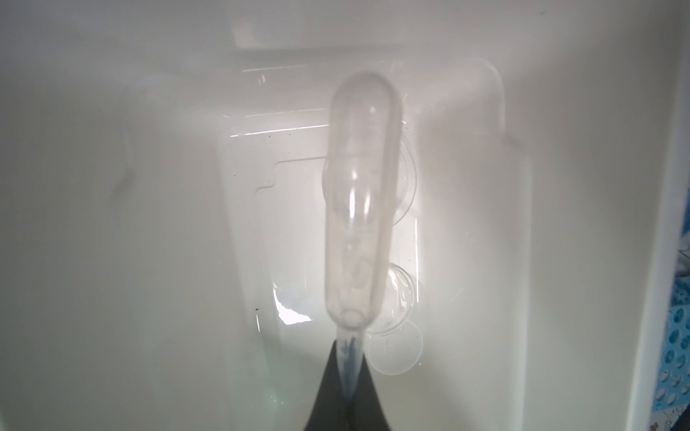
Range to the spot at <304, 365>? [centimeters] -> The depth is 26.8 centimeters.
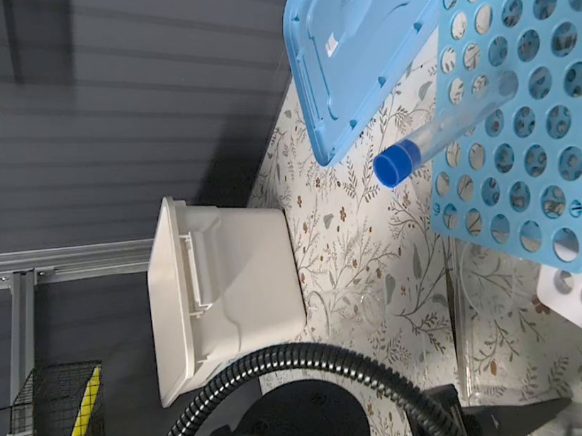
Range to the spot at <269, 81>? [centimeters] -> The depth is 79.3 centimeters.
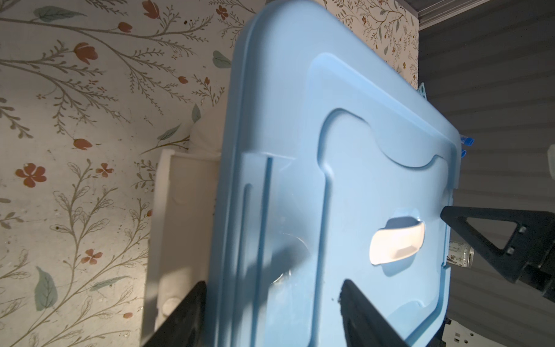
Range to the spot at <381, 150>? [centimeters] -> The depth is 14.3 centimeters.
